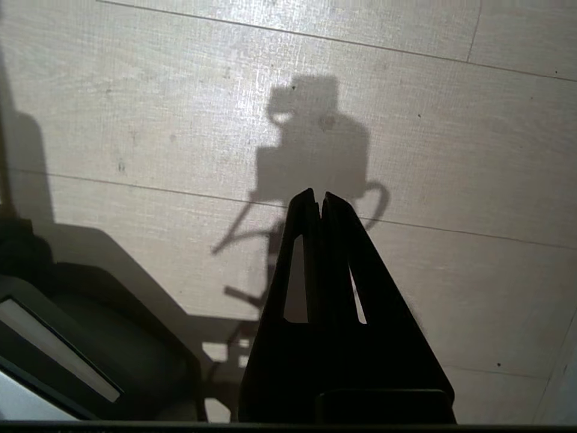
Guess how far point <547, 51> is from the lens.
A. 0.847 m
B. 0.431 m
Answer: B
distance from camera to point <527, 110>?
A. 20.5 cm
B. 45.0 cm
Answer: B
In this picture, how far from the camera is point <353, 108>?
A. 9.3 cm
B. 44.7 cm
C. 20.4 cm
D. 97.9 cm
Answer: B
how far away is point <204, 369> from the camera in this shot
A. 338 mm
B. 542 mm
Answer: B
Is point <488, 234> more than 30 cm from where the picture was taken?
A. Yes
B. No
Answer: A
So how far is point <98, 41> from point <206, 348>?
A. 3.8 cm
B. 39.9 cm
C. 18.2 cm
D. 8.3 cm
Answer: B
